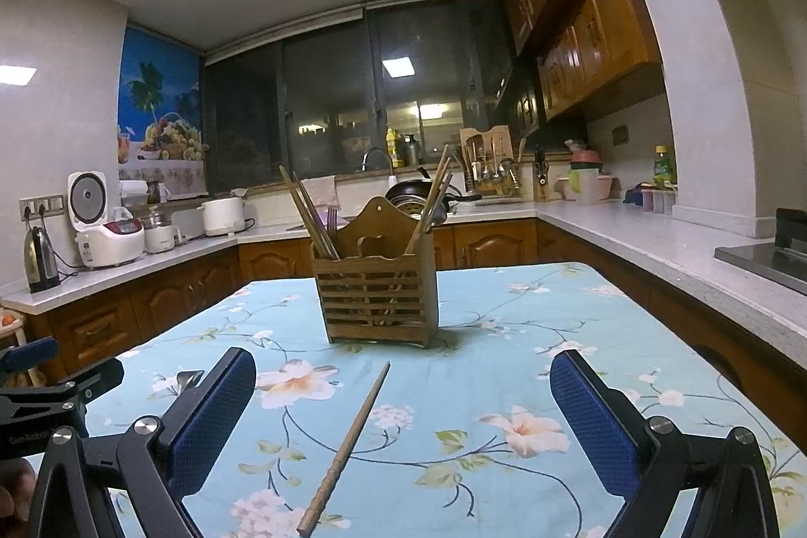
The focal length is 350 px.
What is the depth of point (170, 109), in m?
1.872
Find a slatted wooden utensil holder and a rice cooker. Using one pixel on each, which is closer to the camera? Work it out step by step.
Slatted wooden utensil holder: at (373, 298), depth ≈ 42.5 cm
Rice cooker: at (224, 218), depth ≈ 182.1 cm
Comparison: 42.5 < 182.1
Answer: slatted wooden utensil holder
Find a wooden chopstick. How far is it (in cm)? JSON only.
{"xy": [307, 525], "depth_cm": 16.3}
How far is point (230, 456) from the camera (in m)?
0.226
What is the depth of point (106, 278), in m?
0.847
